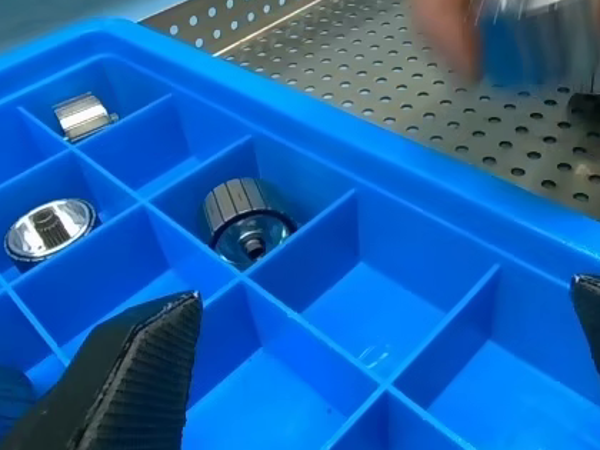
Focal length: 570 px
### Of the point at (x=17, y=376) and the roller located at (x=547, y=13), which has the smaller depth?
the roller located at (x=547, y=13)

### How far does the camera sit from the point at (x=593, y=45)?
4.6 inches

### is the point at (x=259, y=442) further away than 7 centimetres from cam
yes

